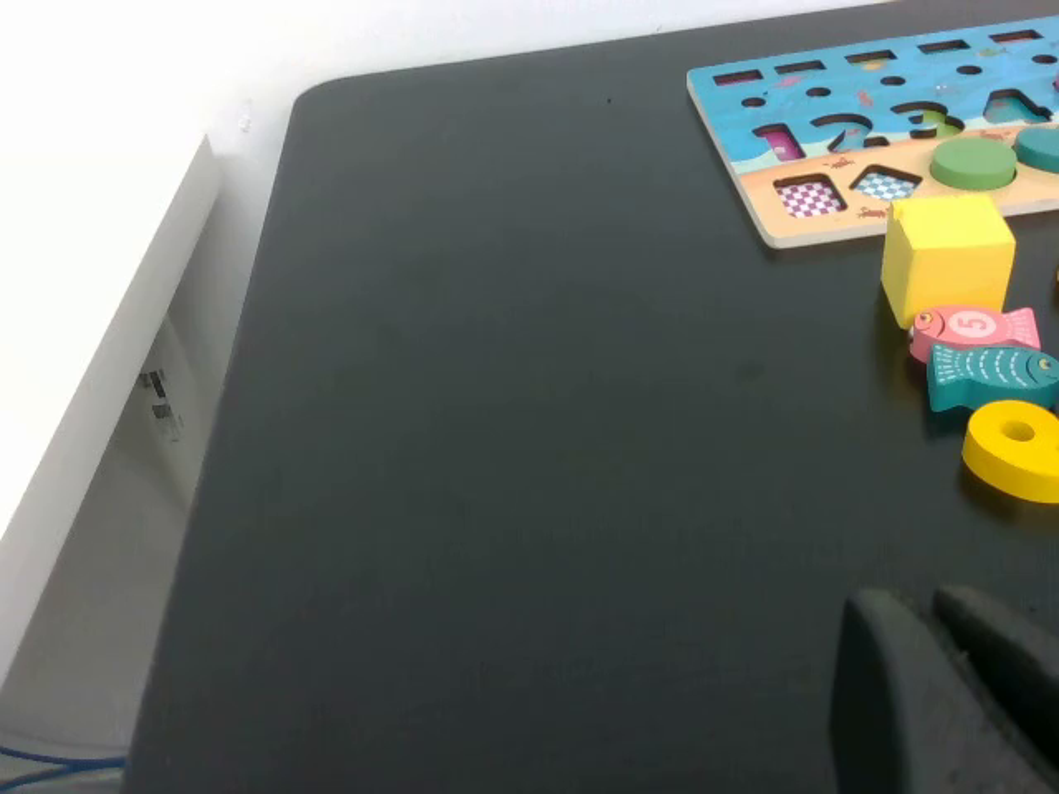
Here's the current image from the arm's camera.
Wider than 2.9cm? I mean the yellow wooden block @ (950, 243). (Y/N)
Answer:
Y.
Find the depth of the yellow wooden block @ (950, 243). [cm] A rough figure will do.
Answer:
35cm.
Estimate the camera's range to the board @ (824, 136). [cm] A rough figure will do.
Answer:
49cm.
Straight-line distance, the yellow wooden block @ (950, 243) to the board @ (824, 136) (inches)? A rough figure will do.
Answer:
6in.
